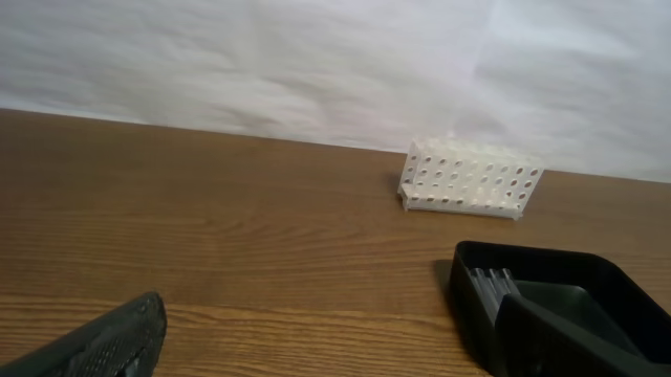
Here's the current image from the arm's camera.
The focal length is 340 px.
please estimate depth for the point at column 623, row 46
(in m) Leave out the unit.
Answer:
0.568
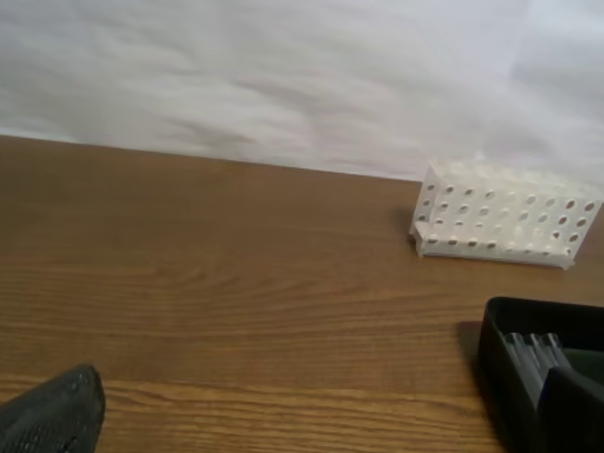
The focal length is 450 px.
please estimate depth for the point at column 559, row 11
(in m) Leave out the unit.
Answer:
0.534
